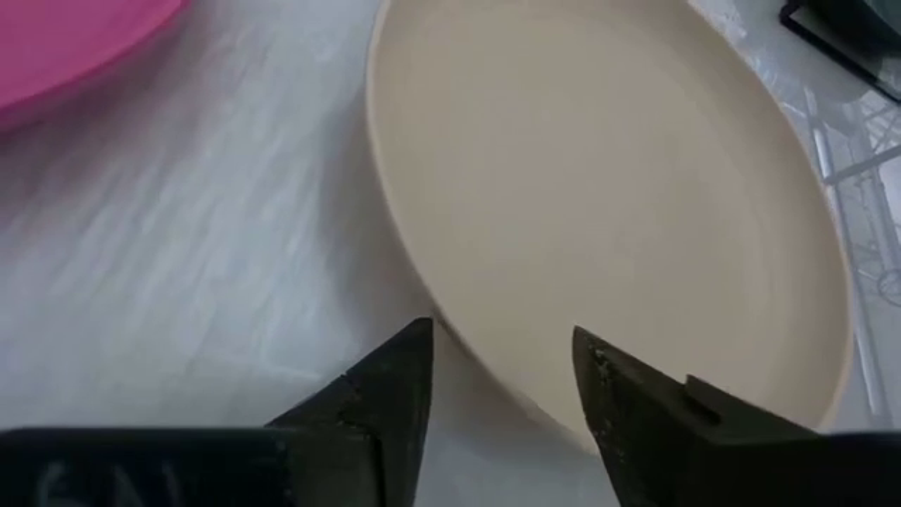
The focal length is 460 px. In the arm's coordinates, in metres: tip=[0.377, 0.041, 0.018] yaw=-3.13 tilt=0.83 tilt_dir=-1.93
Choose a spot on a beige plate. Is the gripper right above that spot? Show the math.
Beige plate: pixel (601, 185)
Spot straight below the gripper: (452, 353)
Gap right in the image ≈ 0.065 m
Gap up in the image ≈ 0.072 m
Image right, in the arm's axes = (cos(yaw), sin(yaw)) = (cos(-3.13), sin(-3.13)) = (-1.000, -0.012)
Image up, in the arm's axes = (-sin(yaw), cos(yaw)) = (0.012, -1.000)
Move = gap right × image right + gap up × image up = 0.065 × (-1.000, -0.012) + 0.072 × (0.012, -1.000) = (-0.064, -0.073) m
Target = tip + move = (0.377, 0.041) + (-0.064, -0.073) = (0.313, -0.032) m
Length of the move = √((-0.064)² + (-0.073)²) = 0.097 m
Lined up (within 0.02 m)? 0.097 ≥ 0.02, so no
